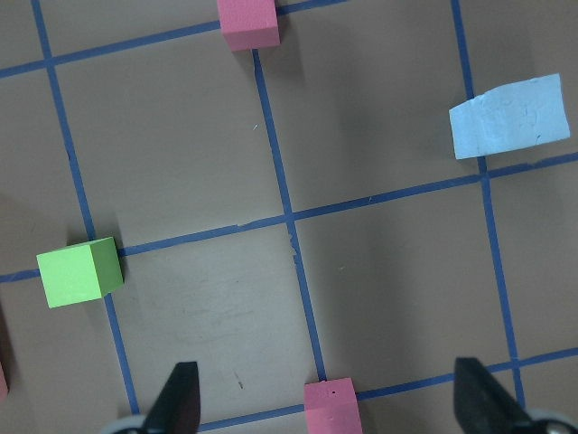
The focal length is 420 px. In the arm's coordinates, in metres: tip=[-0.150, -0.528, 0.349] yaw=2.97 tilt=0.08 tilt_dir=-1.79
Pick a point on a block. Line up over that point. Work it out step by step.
Block: at (79, 273)
Where the gripper would land: (303, 256)
Error right in the picture ≈ -0.243 m
Error up in the picture ≈ -0.007 m
Picture right, in the arm's axes = (cos(yaw), sin(yaw)) = (cos(2.97), sin(2.97)) = (-0.985, 0.171)
Picture up, in the arm's axes = (-sin(yaw), cos(yaw)) = (-0.171, -0.985)
Move = error right × picture right + error up × picture up = -0.243 × (-0.985, 0.171) + (-0.007) × (-0.171, -0.985) = (0.241, -0.035) m
New position = tip + move = (-0.150, -0.528) + (0.241, -0.035) = (0.091, -0.563) m
Length of the move = √(0.241² + (-0.035)²) = 0.244 m
Already lined up (within 0.02 m)? 0.244 ≥ 0.02, so no
